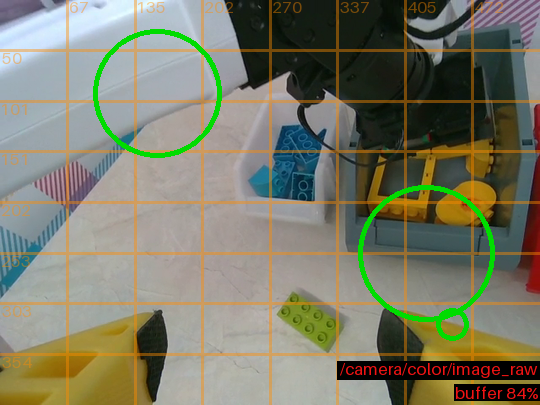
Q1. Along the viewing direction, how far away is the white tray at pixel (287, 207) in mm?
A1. 410

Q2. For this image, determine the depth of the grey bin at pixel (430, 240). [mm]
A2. 315

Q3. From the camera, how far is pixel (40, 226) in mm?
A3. 643

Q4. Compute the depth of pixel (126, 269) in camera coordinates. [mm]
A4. 499

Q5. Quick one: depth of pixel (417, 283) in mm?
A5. 348

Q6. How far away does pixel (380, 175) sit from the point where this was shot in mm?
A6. 401

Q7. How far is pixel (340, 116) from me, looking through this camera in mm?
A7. 423

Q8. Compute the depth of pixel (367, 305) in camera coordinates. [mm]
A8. 353

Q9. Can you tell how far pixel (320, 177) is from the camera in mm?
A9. 376

